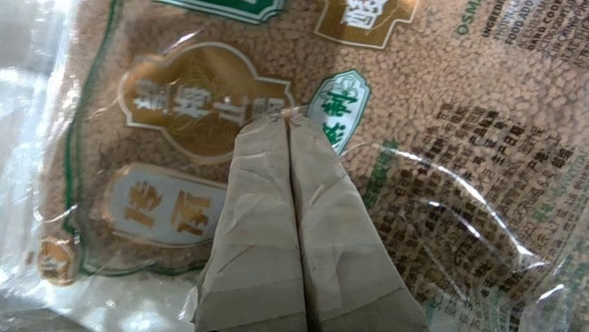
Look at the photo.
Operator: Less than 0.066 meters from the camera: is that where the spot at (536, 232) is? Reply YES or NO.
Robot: NO
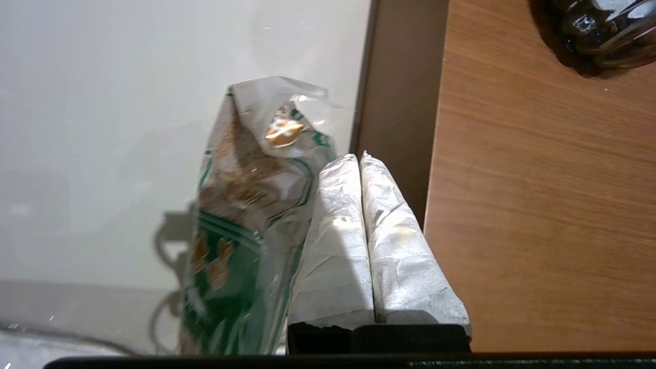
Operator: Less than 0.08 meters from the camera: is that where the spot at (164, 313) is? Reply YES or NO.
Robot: NO
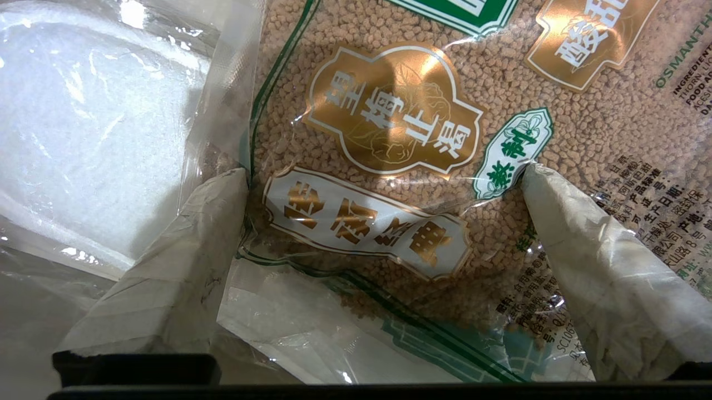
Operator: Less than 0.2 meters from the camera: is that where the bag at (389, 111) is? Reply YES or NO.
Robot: YES
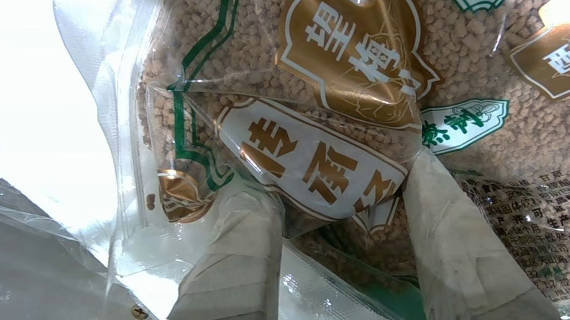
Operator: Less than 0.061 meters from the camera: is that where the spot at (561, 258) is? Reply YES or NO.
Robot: NO
